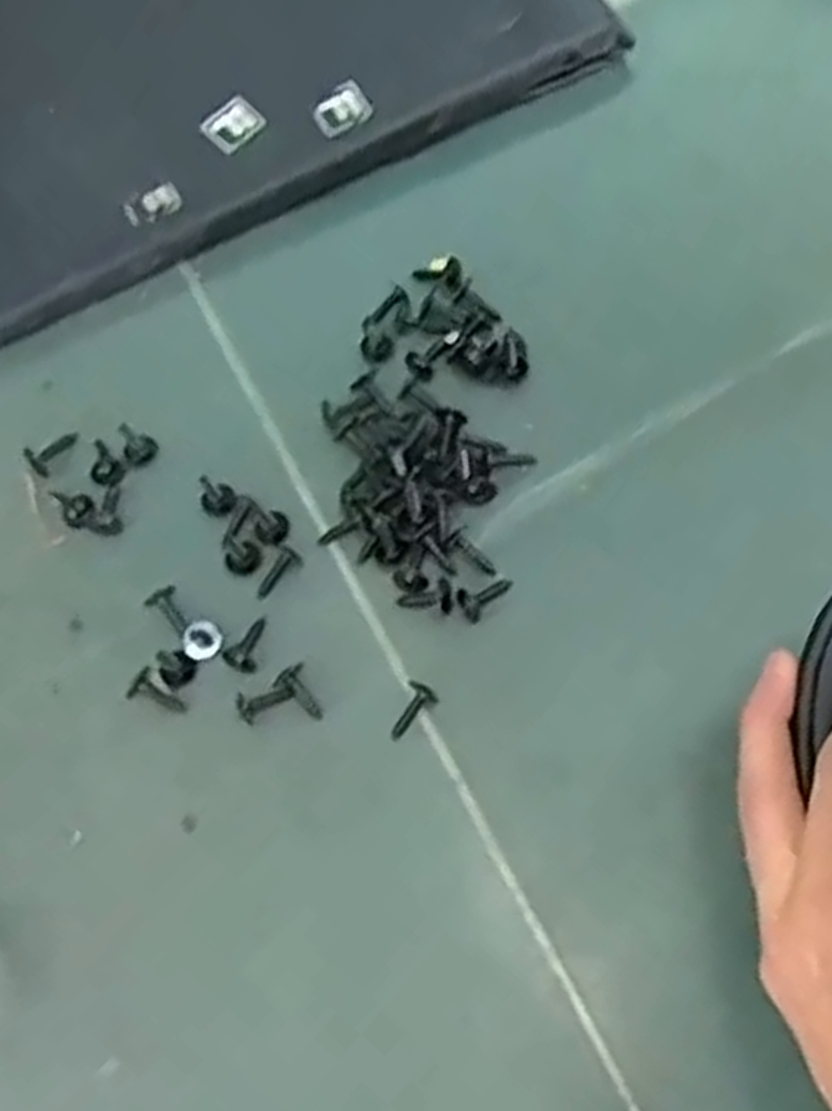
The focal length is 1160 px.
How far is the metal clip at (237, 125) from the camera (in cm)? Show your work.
Edges: (212, 144), (252, 105)
Actual size ≈ 2.4 cm
Size in the image = √((252 - 212)² + (144 - 105)²) = 56 px
Depth = focal length × actual size / size in the image = 1160 × 2.4 / 56 = 49.7 cm
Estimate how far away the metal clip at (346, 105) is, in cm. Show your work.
Edges: (318, 127), (365, 95)
Actual size ≈ 2.4 cm
Size in the image = √((365 - 318)² + (127 - 95)²) = 57 px
Depth = focal length × actual size / size in the image = 1160 × 2.4 / 57 = 48.8 cm
